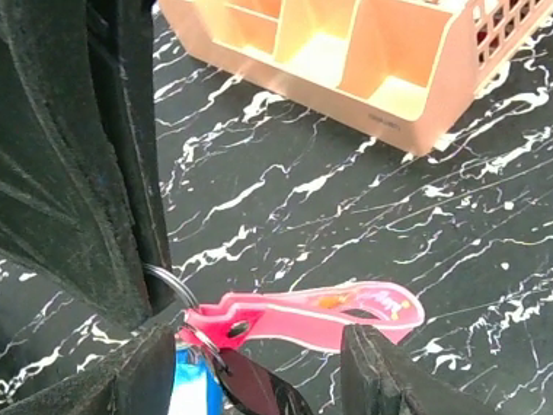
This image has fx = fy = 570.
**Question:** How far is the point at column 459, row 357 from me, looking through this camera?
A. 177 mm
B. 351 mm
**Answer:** B

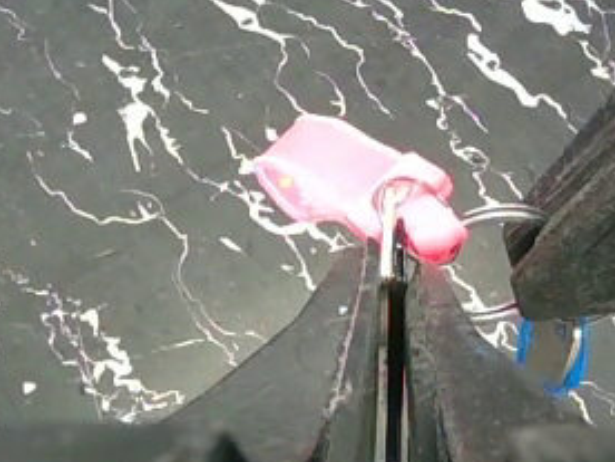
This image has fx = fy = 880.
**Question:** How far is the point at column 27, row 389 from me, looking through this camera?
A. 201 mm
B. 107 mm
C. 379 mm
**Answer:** C

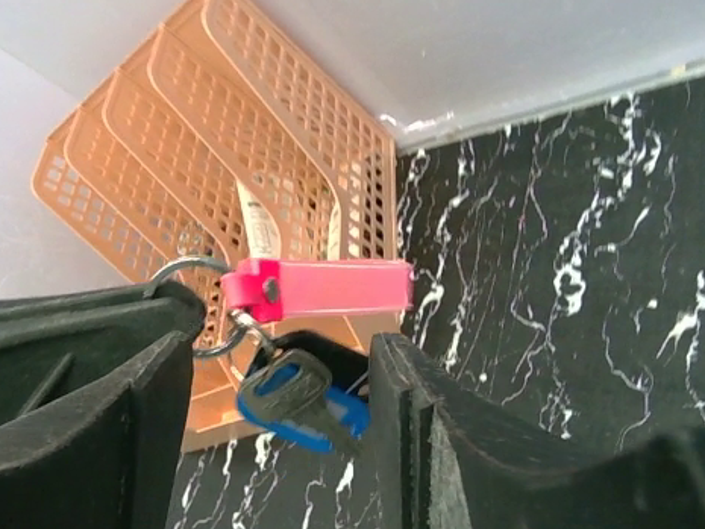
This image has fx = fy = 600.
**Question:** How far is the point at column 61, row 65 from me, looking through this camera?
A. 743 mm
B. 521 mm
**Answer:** A

